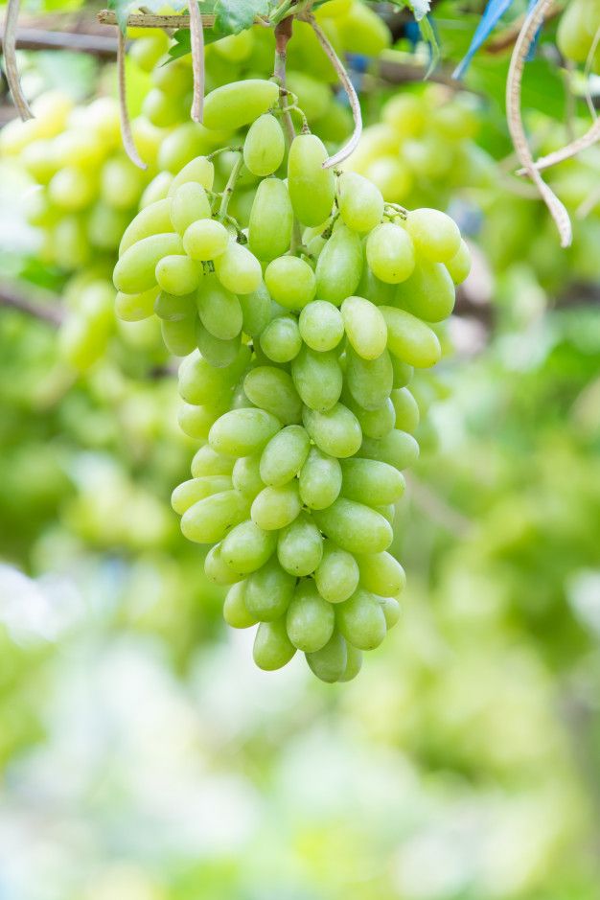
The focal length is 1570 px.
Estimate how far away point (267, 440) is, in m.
0.588
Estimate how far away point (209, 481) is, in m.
0.622
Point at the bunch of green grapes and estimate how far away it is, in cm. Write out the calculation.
Position in the image: (291, 377)
Opposite edges: (263, 80), (325, 679)
Apparent size = √((325 - 263)² + (679 - 80)²) = 602 px
True size ≈ 22.5 cm
Distance from the camera = focal length · true size / apparent size = 1570 · 22.5 / 602 = 58.7 cm
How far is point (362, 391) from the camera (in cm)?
58.3
